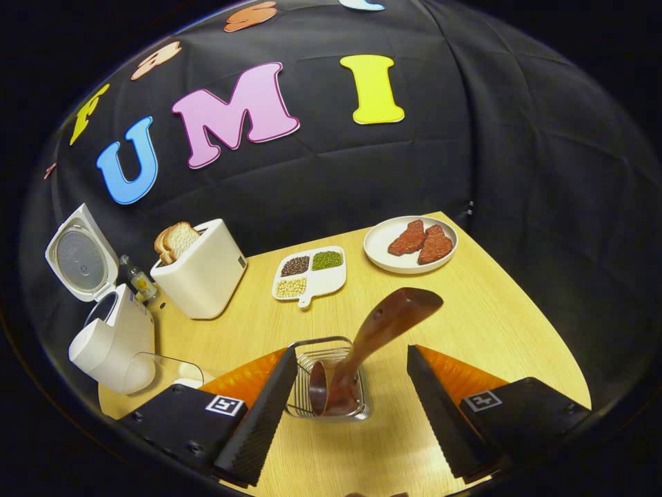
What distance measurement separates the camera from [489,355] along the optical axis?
7.86 inches

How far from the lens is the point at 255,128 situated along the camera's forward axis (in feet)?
1.686

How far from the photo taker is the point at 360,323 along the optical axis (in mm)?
324

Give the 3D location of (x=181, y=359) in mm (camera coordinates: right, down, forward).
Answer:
(-319, 255, 324)

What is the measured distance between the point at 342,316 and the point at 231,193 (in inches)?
20.66

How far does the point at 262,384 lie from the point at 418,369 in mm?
88

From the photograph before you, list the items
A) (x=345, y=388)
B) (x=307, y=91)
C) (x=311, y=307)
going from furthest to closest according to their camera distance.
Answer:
(x=307, y=91), (x=311, y=307), (x=345, y=388)

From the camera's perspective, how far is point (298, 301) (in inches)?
15.12

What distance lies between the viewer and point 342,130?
21.39 inches

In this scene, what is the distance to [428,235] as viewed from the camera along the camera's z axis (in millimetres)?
433

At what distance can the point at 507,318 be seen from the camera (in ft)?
0.763

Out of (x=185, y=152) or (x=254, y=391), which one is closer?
(x=254, y=391)

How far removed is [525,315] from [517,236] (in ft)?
1.591

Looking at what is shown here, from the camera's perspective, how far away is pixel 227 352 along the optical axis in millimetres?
329

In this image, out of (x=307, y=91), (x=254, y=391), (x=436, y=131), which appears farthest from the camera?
(x=436, y=131)

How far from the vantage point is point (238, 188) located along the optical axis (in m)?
0.606

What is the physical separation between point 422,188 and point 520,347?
0.606m

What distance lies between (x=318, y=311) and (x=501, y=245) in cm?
69.3

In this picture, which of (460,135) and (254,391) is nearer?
(254,391)

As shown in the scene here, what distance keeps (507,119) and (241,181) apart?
85.7 centimetres

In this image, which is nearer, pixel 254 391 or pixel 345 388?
pixel 254 391

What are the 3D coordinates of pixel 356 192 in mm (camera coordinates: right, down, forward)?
(75, -192, 651)

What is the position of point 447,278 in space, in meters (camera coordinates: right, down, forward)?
(0.201, 0.059, 0.344)
